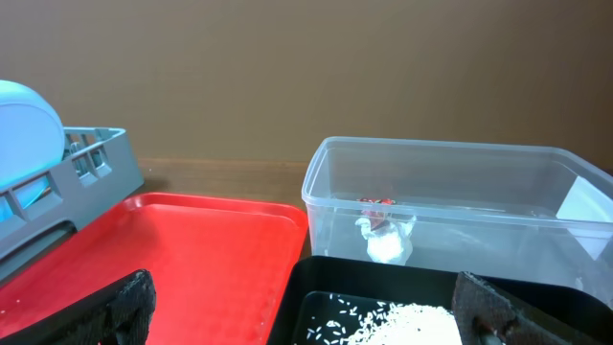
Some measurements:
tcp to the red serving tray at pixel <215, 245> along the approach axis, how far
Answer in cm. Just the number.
25

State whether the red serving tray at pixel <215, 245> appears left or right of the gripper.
left

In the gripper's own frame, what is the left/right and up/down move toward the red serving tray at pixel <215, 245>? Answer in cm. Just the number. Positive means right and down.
-11, 18

